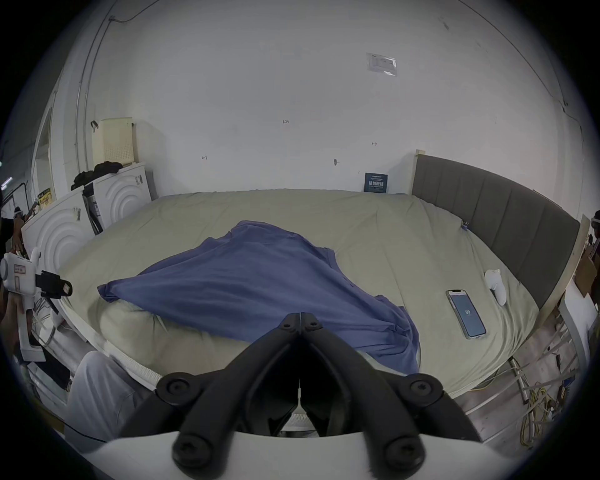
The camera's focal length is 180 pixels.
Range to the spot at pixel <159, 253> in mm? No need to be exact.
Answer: 479mm
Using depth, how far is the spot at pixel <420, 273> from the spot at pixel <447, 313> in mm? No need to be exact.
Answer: 138mm
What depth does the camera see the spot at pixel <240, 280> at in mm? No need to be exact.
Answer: 377mm
